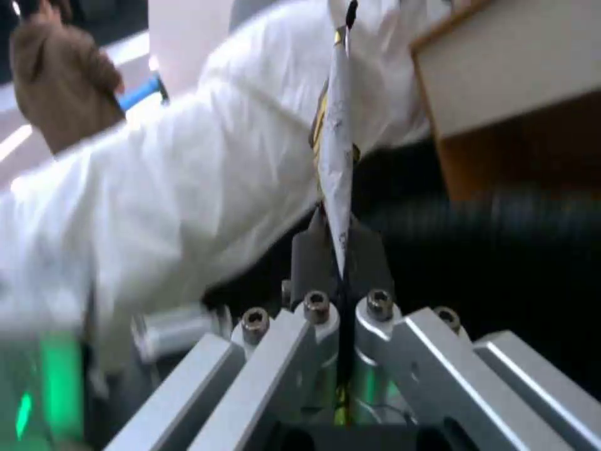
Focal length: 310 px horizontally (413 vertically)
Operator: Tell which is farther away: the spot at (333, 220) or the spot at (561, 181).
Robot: the spot at (561, 181)
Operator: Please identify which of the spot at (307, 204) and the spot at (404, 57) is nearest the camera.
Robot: the spot at (307, 204)
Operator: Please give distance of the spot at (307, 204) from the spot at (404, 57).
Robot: 37.2 centimetres
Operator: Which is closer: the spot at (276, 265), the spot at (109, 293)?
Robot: the spot at (109, 293)
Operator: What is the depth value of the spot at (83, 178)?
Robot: 40.6 centimetres
